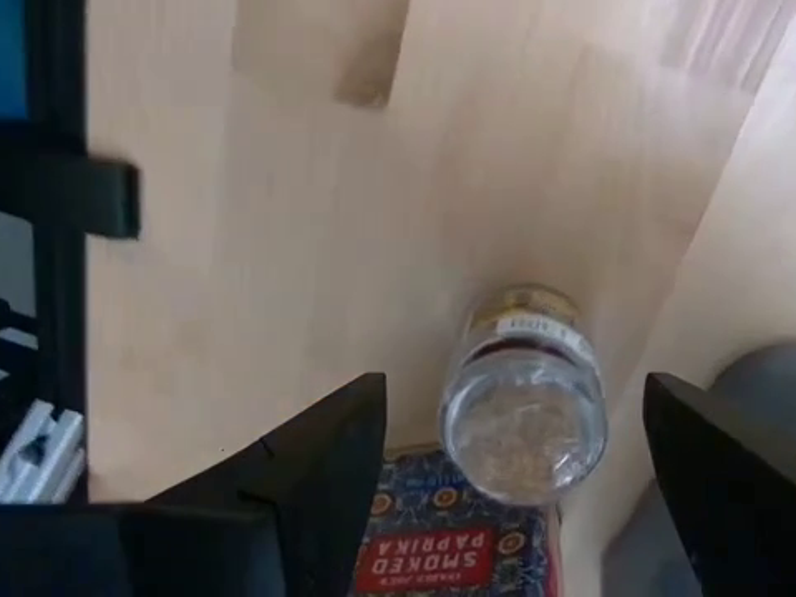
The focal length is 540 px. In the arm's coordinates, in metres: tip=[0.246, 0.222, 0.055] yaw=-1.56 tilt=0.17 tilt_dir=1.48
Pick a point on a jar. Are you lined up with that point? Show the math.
Jar: pixel (523, 408)
Spot straight below the gripper: (522, 367)
Gap right in the image ≈ 0.001 m
Gap up in the image ≈ -0.009 m
Image right, in the arm's axes = (cos(yaw), sin(yaw)) = (cos(-1.56), sin(-1.56)) = (0.011, -1.000)
Image up, in the arm's axes = (-sin(yaw), cos(yaw)) = (1.000, 0.011)
Move = gap right * image right + gap up * image up = 0.001 * (0.011, -1.000) + (-0.009) * (1.000, 0.011) = (-0.009, -0.001) m
Goal = tip + move = (0.246, 0.222) + (-0.009, -0.001) = (0.237, 0.221) m
Distance to move = sqrt((-0.009)^2 + (-0.001)^2) = 0.009 m
Lined up (within 0.02 m)? 0.009 < 0.02, so yes
